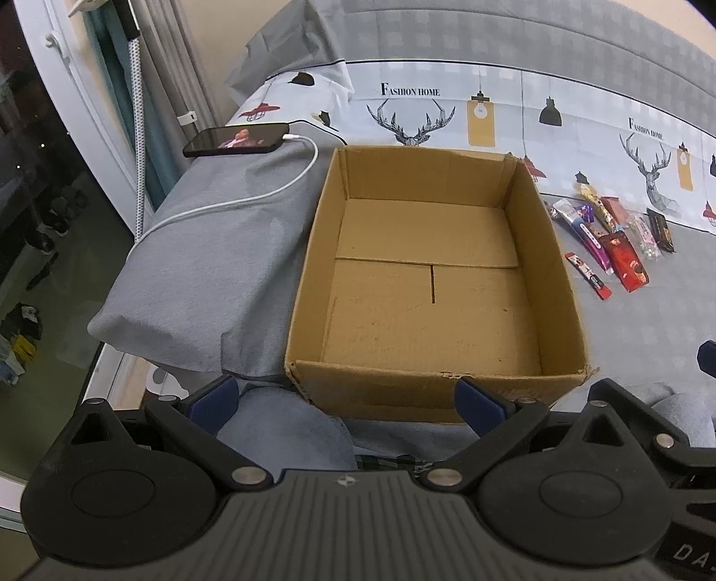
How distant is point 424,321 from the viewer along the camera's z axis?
15.50 inches

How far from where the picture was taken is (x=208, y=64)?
0.775 metres

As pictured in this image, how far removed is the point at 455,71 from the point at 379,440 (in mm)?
699

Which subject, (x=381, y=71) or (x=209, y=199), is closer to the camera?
(x=209, y=199)

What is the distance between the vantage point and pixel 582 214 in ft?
1.594

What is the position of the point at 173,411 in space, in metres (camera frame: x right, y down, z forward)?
(-0.052, 0.033, 0.084)

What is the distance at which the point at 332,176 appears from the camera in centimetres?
43.0

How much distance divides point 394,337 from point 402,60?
0.576 meters

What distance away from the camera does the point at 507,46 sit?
1.602 ft

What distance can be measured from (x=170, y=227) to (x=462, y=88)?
0.620 m

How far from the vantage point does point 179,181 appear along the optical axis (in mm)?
395

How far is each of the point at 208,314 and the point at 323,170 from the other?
0.806 feet

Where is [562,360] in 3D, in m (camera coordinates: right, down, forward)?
(0.218, 0.064, 0.287)

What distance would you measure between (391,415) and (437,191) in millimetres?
344

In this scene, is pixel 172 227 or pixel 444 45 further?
pixel 444 45

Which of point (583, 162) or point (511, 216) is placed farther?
point (583, 162)

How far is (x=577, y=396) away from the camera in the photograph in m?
0.338

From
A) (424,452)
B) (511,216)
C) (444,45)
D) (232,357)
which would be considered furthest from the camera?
(444,45)

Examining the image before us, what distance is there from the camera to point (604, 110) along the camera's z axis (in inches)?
19.47

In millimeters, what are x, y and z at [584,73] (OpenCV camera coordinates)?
(518, -500, 466)

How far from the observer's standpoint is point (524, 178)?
405 mm

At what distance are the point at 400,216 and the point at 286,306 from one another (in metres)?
0.237

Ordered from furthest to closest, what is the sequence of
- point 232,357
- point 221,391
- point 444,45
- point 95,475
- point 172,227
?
point 444,45
point 172,227
point 232,357
point 221,391
point 95,475
